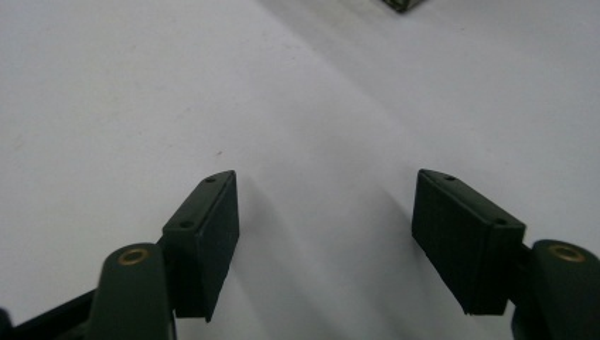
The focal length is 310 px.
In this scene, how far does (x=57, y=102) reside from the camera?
0.421 ft

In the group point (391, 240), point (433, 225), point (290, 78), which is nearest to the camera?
point (433, 225)

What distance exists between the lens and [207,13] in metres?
0.149

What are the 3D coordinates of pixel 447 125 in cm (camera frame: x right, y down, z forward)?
(6.1, -1.9, 12.5)

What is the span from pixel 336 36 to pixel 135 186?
0.357 feet

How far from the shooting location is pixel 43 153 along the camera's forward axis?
4.71 inches

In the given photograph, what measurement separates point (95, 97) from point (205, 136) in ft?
0.174

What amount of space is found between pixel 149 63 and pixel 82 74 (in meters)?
0.029

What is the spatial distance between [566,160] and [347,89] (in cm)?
9.0

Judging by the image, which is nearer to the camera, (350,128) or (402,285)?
(402,285)

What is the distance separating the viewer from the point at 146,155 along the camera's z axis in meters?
0.119

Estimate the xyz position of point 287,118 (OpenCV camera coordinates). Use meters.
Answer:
(-0.004, -0.022, 0.126)

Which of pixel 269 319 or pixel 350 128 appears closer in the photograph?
pixel 269 319

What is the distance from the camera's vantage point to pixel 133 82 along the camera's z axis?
13.3 cm

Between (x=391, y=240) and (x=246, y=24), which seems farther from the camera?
(x=246, y=24)

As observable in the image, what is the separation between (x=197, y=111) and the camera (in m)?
0.127

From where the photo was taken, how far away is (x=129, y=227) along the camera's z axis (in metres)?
0.108

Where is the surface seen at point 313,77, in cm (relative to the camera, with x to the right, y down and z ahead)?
(0.7, -4.1, 13.4)

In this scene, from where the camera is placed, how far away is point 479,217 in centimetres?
6.5

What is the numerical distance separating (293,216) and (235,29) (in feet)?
0.310

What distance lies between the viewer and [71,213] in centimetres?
11.1

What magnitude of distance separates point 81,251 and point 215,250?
65mm

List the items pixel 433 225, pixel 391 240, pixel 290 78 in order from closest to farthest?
pixel 433 225, pixel 391 240, pixel 290 78
